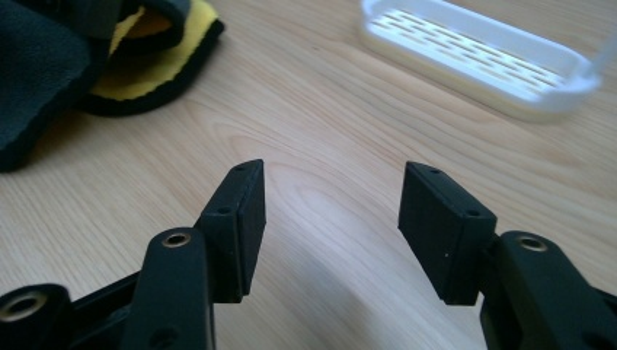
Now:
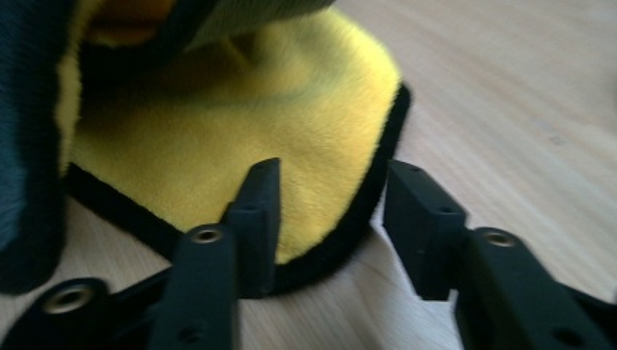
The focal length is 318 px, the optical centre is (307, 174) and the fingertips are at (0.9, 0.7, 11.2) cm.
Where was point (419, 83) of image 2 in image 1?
[233, 24]
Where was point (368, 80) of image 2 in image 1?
[191, 15]
